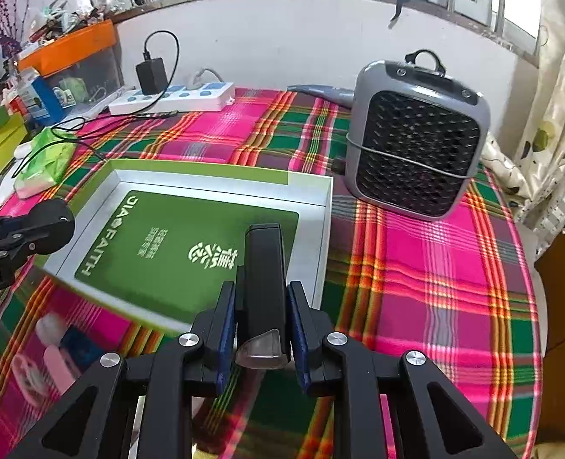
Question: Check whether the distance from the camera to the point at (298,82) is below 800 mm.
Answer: yes

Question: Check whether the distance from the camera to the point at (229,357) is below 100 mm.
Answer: yes

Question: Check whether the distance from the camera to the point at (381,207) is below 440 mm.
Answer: yes

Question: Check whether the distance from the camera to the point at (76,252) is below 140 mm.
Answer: no

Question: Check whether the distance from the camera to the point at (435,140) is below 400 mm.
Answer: yes

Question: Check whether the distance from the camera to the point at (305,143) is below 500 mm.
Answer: yes

